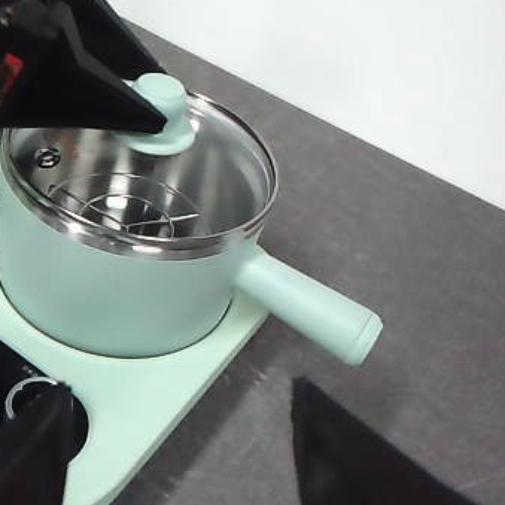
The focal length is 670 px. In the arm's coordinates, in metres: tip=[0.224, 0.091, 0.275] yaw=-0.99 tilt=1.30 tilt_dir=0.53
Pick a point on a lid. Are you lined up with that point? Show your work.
Lid: pixel (140, 172)
Spot straight below the gripper: below the image
Gap right in the image ≈ -0.002 m
Gap up in the image ≈ 0.287 m
Image right, in the arm's axes = (cos(yaw), sin(yaw)) = (cos(-0.99), sin(-0.99)) = (0.549, -0.836)
Image up, in the arm's axes = (-sin(yaw), cos(yaw)) = (0.836, 0.549)
Move = gap right × image right + gap up × image up = -0.002 × (0.549, -0.836) + 0.287 × (0.836, 0.549) = (0.239, 0.159) m
Target = tip + move = (0.224, 0.091) + (0.239, 0.159) = (0.463, 0.250) m
Length of the move = √(0.239² + 0.159²) = 0.287 m
Lined up (within 0.02 m)? 0.287 ≥ 0.02, so no
